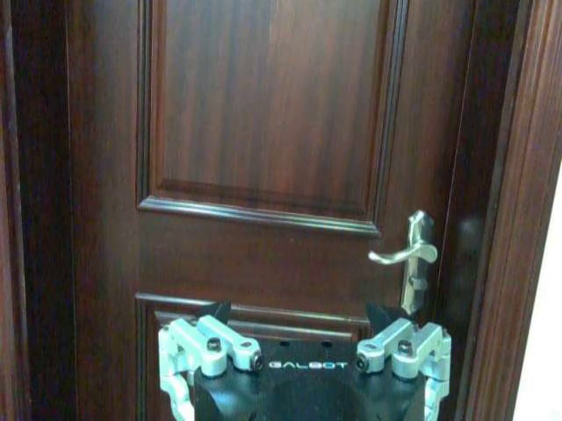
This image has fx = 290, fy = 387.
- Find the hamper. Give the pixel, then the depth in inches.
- I can't see the hamper here.
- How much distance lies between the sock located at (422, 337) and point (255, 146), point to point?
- I can't find the sock in this picture.
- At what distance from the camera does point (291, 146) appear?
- 20.2 inches
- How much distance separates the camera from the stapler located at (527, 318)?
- There isn't a stapler in this view.
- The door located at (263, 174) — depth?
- 20.5 inches
